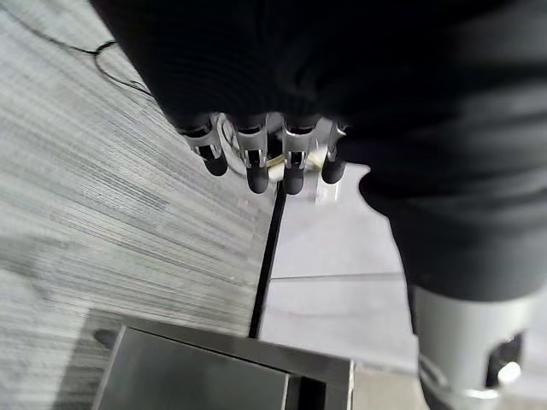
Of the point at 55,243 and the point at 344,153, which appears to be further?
the point at 55,243

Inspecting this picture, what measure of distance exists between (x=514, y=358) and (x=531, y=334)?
0.539 metres

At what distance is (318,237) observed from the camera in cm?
79.2

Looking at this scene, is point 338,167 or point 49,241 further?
point 49,241

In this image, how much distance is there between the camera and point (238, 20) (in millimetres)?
49

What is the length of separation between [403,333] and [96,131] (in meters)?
0.783

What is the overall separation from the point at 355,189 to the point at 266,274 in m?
0.389

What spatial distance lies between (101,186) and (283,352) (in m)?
0.556

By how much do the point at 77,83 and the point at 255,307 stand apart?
0.718 metres

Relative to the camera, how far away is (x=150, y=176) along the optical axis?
0.656 metres

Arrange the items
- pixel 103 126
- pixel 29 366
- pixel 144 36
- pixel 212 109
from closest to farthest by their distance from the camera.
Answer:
pixel 144 36, pixel 212 109, pixel 29 366, pixel 103 126

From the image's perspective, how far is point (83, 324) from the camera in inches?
21.21

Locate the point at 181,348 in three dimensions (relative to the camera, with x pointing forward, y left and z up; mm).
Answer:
(307, 112, -146)

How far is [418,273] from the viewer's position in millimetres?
68

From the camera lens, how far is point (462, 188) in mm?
50

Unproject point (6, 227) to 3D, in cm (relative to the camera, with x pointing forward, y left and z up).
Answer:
(46.4, 47.8, -1.1)

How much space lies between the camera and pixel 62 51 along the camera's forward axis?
535 millimetres

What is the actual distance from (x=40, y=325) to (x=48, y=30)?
573 mm

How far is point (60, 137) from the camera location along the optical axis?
0.528m

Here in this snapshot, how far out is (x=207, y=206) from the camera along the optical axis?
2.530 feet

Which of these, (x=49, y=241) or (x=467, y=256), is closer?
(x=467, y=256)

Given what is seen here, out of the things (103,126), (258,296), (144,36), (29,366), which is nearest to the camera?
(144,36)

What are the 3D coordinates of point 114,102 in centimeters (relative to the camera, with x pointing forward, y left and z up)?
(60.3, 37.3, 27.0)
